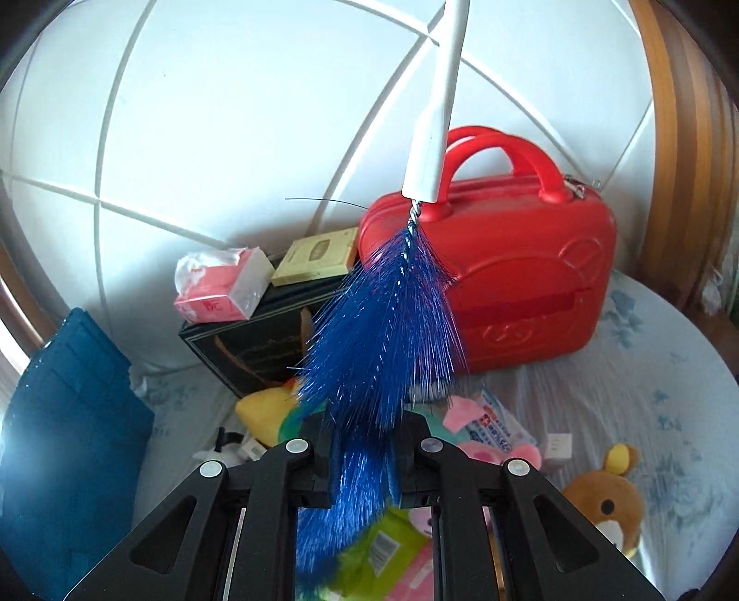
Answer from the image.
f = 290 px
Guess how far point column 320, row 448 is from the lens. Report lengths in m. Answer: About 0.075 metres.
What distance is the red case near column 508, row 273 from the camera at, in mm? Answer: About 245 millimetres.
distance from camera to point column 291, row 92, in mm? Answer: About 277 millimetres.
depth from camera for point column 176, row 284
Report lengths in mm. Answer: About 318 millimetres.
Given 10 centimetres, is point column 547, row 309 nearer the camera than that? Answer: No.
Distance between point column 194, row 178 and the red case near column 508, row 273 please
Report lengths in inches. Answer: About 17.2 inches.
